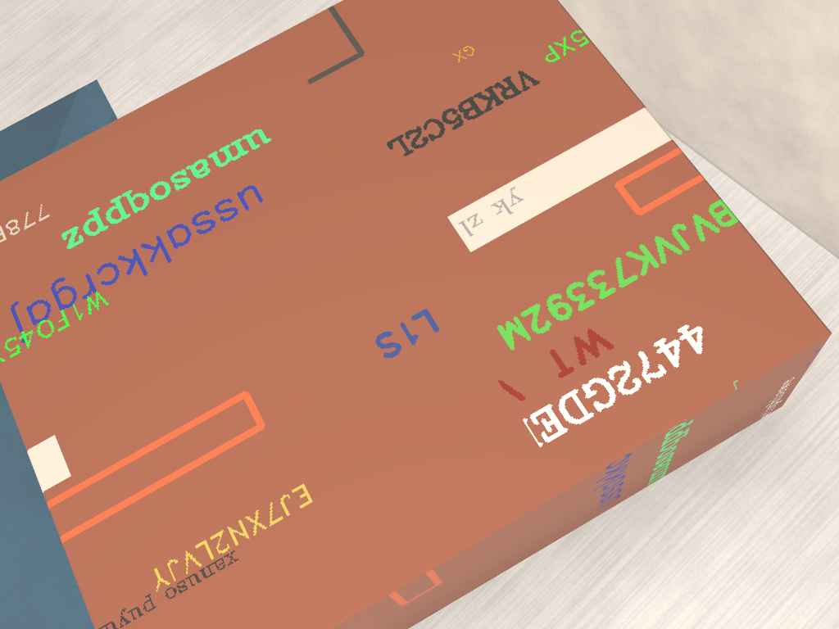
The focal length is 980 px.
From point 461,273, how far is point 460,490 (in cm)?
6.0

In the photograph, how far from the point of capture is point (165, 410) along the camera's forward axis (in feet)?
0.870

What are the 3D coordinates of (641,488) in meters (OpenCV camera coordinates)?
(0.068, 0.053, 0.300)

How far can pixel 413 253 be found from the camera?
0.274m

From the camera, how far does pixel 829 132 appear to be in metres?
0.479

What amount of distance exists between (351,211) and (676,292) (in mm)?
93

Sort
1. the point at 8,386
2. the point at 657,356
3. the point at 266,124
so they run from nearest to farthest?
the point at 657,356, the point at 8,386, the point at 266,124

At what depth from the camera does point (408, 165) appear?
285 mm

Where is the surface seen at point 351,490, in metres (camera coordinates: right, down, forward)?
(-0.017, 0.045, 0.250)

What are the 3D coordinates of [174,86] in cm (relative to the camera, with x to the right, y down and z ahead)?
(-9.7, -9.0, 38.8)

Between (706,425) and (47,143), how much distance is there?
270 millimetres

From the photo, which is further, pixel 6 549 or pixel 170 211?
pixel 6 549

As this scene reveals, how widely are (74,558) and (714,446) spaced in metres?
0.188

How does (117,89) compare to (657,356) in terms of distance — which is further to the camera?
(117,89)

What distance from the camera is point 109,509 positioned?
0.841ft

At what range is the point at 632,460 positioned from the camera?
25.6 centimetres

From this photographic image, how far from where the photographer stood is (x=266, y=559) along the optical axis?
0.246m

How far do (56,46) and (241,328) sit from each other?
201 mm

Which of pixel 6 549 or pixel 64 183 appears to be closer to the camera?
pixel 64 183

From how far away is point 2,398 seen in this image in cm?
34.3

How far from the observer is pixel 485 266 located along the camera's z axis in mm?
270

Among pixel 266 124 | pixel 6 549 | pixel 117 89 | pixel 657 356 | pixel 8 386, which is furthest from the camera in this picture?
pixel 117 89

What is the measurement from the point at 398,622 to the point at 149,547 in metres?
0.074
